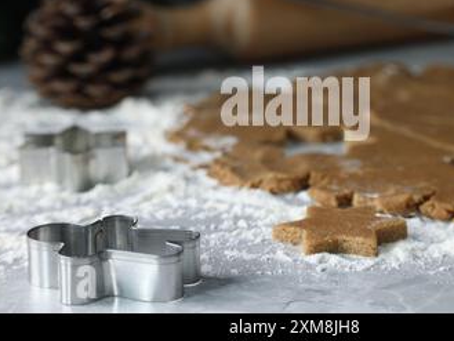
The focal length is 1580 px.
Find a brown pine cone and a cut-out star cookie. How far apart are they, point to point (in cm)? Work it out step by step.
Brown pine cone: at (86, 43), depth ~ 89.6 cm
Cut-out star cookie: at (341, 231), depth ~ 64.8 cm
Offset across the image ~ 16.4 cm
Depth offset = 89.6 - 64.8 = 24.8 cm
Total distance = sqrt(offset across the image**2 + depth offset**2) = sqrt(16.4**2 + 24.8**2) = 29.7 cm
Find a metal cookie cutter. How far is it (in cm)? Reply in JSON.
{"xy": [113, 260], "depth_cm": 59.8}
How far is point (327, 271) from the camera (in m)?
0.626
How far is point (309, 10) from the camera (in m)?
1.056
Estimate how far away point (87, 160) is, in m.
0.729
